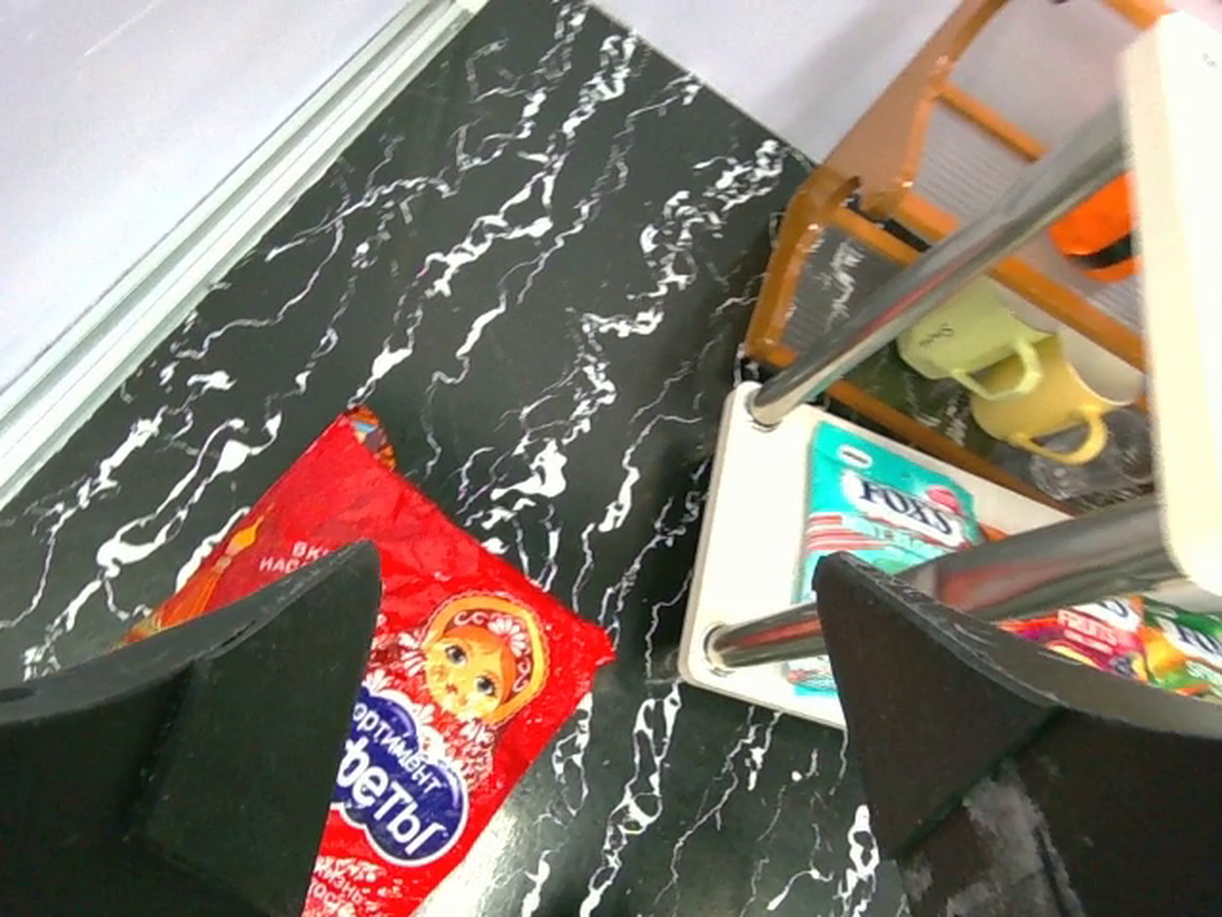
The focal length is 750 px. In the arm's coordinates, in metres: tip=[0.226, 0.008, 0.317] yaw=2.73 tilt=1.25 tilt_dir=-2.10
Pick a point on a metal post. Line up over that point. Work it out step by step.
Metal post: pixel (1079, 167)
Going straight down, the gripper lands at: (437, 671)
Gap right in the picture ≈ 0.185 m
Gap up in the picture ≈ 0.165 m
Picture right, in the arm's axes = (cos(yaw), sin(yaw)) = (cos(2.73), sin(2.73)) = (-0.916, 0.400)
Picture up, in the arm's axes = (-sin(yaw), cos(yaw)) = (-0.400, -0.916)
Move = gap right × picture right + gap up × picture up = 0.185 × (-0.916, 0.400) + 0.165 × (-0.400, -0.916) = (-0.235, -0.077) m
Goal = tip + move = (0.226, 0.008) + (-0.235, -0.077) = (-0.009, -0.069) m
Distance to move = √((-0.235)² + (-0.077)²) = 0.247 m
Lined up to begin with (within 0.02 m)? 0.247 ≥ 0.02, so no
